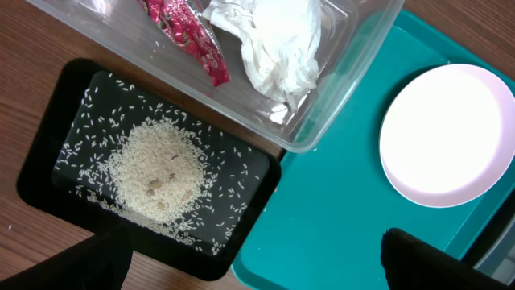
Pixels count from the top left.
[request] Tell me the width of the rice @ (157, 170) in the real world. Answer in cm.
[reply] approximately 11.4 cm
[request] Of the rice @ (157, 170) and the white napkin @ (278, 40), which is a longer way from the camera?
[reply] the rice
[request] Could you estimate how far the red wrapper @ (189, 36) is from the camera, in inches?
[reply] approximately 11.3 in
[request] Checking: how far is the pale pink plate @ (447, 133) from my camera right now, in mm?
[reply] approximately 353 mm
